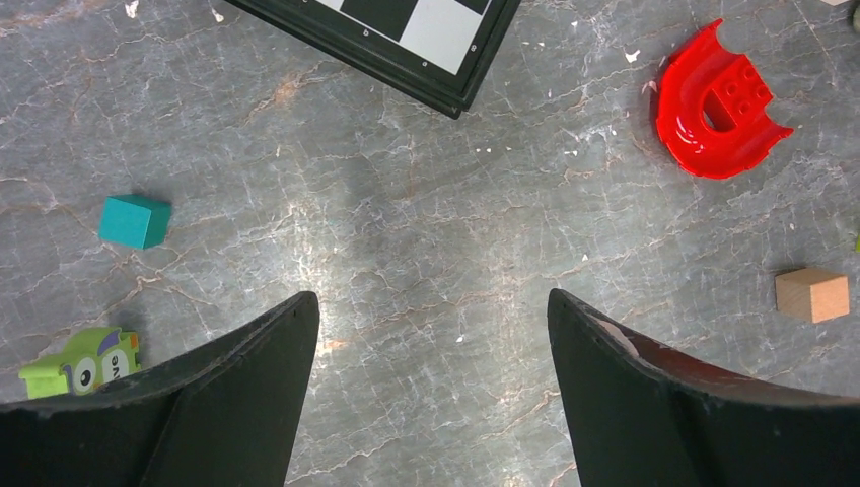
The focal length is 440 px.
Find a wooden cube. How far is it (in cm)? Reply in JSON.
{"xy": [810, 288], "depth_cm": 31.0}
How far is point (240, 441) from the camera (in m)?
0.089
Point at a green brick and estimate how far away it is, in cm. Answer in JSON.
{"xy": [135, 215], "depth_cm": 24.9}
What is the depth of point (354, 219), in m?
0.290
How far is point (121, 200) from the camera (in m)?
0.247
